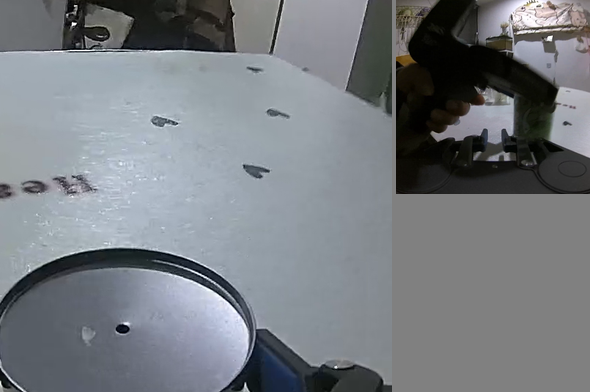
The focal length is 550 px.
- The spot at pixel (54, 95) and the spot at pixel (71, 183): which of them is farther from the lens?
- The spot at pixel (54, 95).
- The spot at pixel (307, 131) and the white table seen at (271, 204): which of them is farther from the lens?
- The spot at pixel (307, 131).
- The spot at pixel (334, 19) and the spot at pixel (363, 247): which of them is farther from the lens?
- The spot at pixel (334, 19).
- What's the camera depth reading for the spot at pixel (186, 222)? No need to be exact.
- Around 364 mm.
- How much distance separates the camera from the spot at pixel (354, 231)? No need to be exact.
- Around 400 mm.
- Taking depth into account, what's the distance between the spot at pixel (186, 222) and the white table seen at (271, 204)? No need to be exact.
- Around 79 mm.
